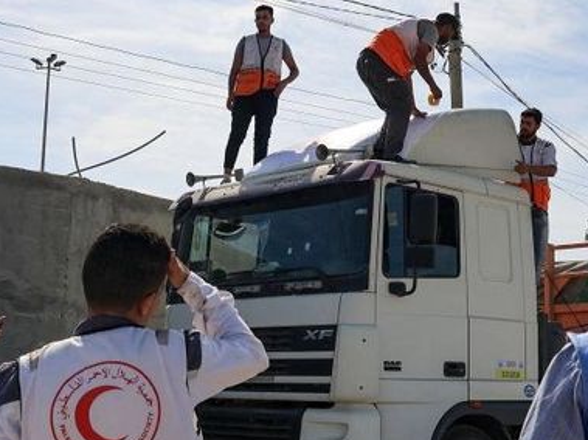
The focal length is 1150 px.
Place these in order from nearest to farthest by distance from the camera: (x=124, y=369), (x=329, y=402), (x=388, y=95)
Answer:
(x=124, y=369) → (x=329, y=402) → (x=388, y=95)

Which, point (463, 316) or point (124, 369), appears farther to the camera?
point (463, 316)

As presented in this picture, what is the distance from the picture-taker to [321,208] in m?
7.81

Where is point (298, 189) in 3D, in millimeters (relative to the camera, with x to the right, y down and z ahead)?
(35, -208, 7938)

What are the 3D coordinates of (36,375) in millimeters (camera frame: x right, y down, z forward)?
(-566, 344, 2590)

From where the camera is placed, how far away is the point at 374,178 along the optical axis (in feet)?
24.9

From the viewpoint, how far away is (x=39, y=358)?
2627mm

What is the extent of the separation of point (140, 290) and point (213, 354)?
0.23 meters

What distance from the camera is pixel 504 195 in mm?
8336

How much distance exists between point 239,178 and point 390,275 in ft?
5.74

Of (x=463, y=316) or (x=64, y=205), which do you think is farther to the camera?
(x=64, y=205)

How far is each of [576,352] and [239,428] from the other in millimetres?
5654

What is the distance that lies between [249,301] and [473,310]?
1.57m

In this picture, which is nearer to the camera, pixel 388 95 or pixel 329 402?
pixel 329 402

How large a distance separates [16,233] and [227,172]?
2.39 m

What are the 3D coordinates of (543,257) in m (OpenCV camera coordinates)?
(1.91, 0.29, 8.73)

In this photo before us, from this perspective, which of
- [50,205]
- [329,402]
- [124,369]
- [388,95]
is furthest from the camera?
[50,205]

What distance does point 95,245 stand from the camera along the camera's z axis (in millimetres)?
2747

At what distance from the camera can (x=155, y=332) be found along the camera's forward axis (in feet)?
8.75

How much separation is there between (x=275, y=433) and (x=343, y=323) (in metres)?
0.87

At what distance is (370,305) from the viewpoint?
738 cm

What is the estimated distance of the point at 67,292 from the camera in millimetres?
10626

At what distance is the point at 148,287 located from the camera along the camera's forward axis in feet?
8.92
